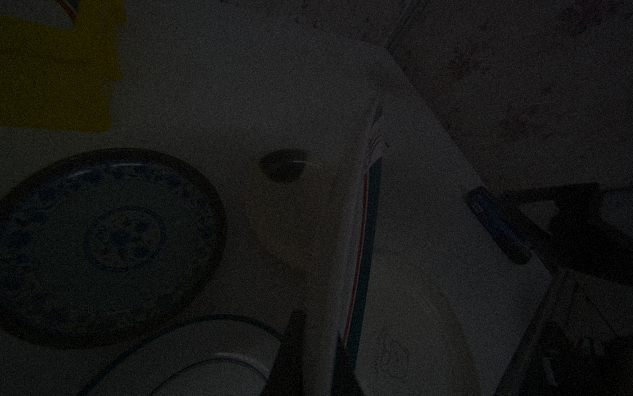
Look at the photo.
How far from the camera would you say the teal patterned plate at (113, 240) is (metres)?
I'd say 0.183 metres.
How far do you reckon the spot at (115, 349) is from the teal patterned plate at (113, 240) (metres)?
0.076 metres or so.
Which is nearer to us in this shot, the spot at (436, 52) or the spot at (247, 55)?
The nearer one is the spot at (247, 55).
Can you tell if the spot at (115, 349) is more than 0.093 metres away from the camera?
Yep
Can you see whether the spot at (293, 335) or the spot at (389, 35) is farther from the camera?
My answer is the spot at (389, 35).
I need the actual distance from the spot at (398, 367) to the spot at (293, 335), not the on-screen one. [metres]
~0.229 metres
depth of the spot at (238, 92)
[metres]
About 0.326 metres from the camera.
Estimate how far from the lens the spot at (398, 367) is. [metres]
0.238 metres from the camera.
